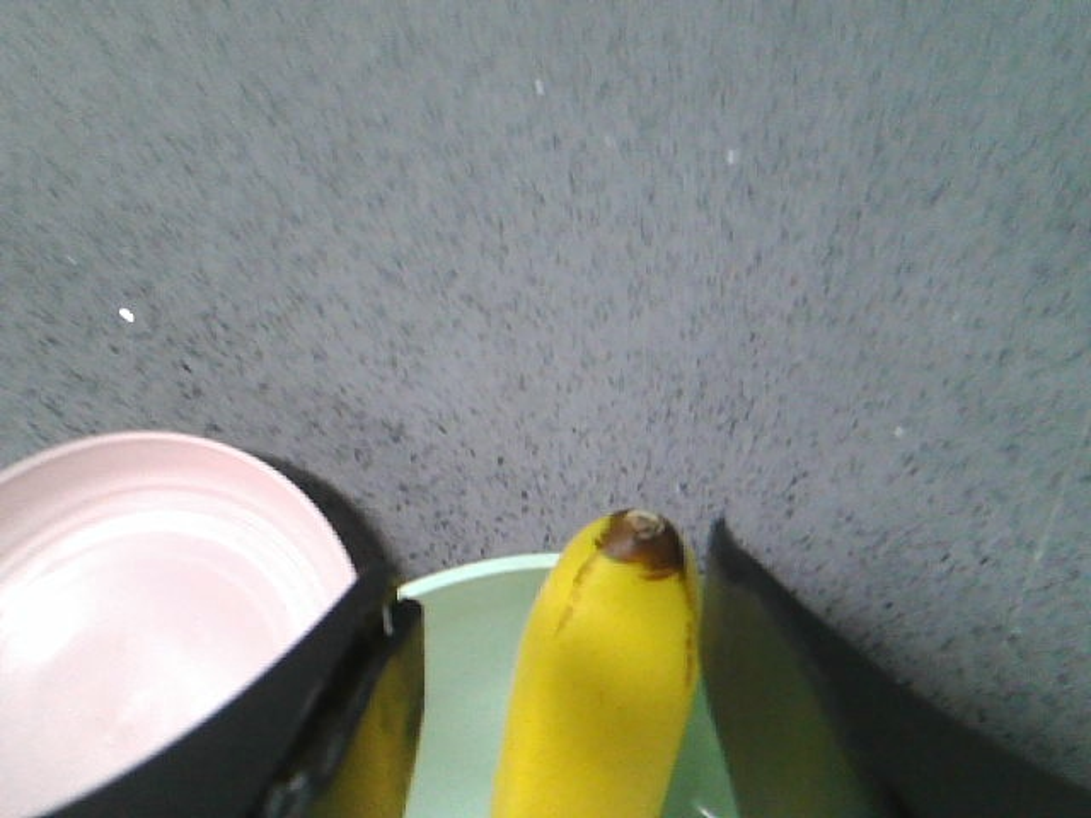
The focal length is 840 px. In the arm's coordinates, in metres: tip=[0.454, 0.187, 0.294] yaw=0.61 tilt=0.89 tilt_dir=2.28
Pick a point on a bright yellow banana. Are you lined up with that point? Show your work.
Bright yellow banana: pixel (607, 651)
Spot straight below the gripper: (585, 666)
Offset right in the picture ~ 0.004 m
Offset up in the picture ~ 0.002 m
Picture right, in the arm's axes = (cos(yaw), sin(yaw)) = (cos(0.61), sin(0.61)) = (0.820, 0.573)
Picture up, in the arm's axes = (-sin(yaw), cos(yaw)) = (-0.573, 0.820)
Move = offset right * picture right + offset up * picture up = 0.004 * (0.820, 0.573) + 0.002 * (-0.573, 0.820) = (0.002, 0.004) m
Goal = tip + move = (0.454, 0.187) + (0.002, 0.004) = (0.456, 0.191) m
Length of the move = sqrt(0.002**2 + 0.004**2) = 0.004 m
Lined up (within 0.02 m)? 0.004 < 0.02, so yes
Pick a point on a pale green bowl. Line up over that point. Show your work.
Pale green bowl: pixel (474, 604)
Spot straight below the gripper: (585, 666)
Offset right in the picture ~ -0.031 m
Offset up in the picture ~ 0.027 m
Picture right, in the arm's axes = (cos(yaw), sin(yaw)) = (cos(0.61), sin(0.61)) = (0.820, 0.573)
Picture up, in the arm's axes = (-sin(yaw), cos(yaw)) = (-0.573, 0.820)
Move = offset right * picture right + offset up * picture up = -0.031 * (0.820, 0.573) + 0.027 * (-0.573, 0.820) = (-0.041, 0.004) m
Goal = tip + move = (0.454, 0.187) + (-0.041, 0.004) = (0.413, 0.191) m
Length of the move = sqrt((-0.041)**2 + 0.004**2) = 0.041 m
Lined up already (within 0.02 m)? 0.041 >= 0.02, so no
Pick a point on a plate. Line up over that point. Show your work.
Plate: pixel (167, 563)
Spot straight below the gripper: (585, 666)
Offset right in the picture ~ -0.163 m
Offset up in the picture ~ 0.071 m
Picture right, in the arm's axes = (cos(yaw), sin(yaw)) = (cos(0.61), sin(0.61)) = (0.820, 0.573)
Picture up, in the arm's axes = (-sin(yaw), cos(yaw)) = (-0.573, 0.820)
Move = offset right * picture right + offset up * picture up = -0.163 * (0.820, 0.573) + 0.071 * (-0.573, 0.820) = (-0.174, -0.035) m
Goal = tip + move = (0.454, 0.187) + (-0.174, -0.035) = (0.280, 0.152) m
Length of the move = sqrt((-0.174)**2 + (-0.035)**2) = 0.177 m
Lined up already (within 0.02 m)? 0.177 >= 0.02, so no
